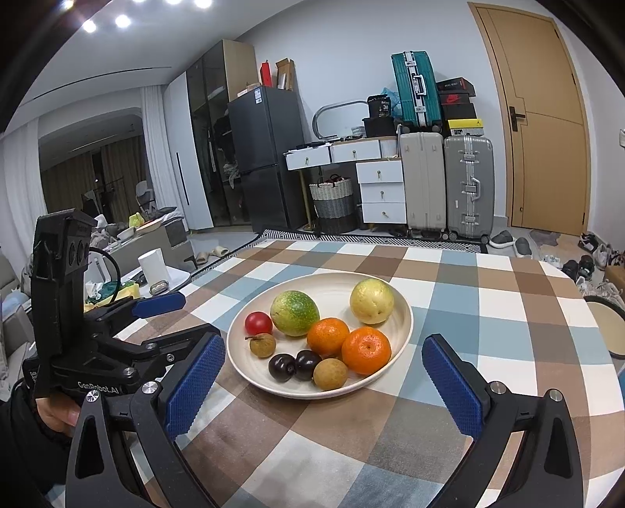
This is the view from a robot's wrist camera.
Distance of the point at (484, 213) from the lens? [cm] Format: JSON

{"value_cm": 139.7}

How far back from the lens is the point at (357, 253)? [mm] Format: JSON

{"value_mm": 473}

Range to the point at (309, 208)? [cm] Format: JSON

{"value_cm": 236.4}

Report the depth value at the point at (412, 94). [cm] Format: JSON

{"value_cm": 131.4}

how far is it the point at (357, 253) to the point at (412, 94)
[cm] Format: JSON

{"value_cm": 161.8}

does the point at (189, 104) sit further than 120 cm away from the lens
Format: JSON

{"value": true}

